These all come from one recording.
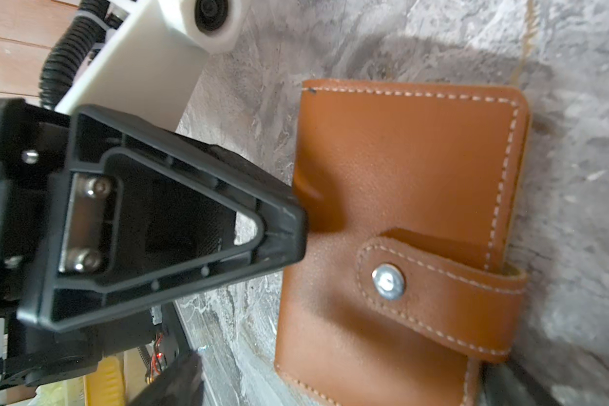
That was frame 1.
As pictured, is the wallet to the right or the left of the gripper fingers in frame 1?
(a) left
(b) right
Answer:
(b) right
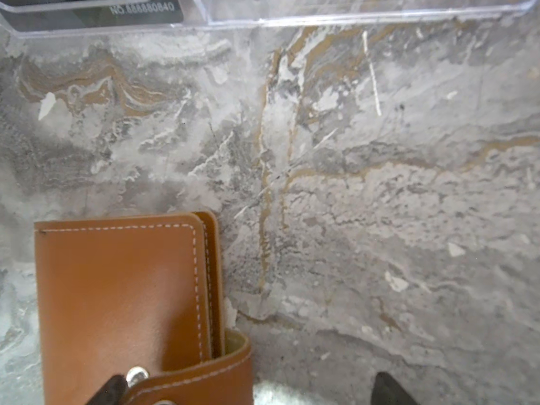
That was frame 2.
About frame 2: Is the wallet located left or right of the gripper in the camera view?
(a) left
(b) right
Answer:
(a) left
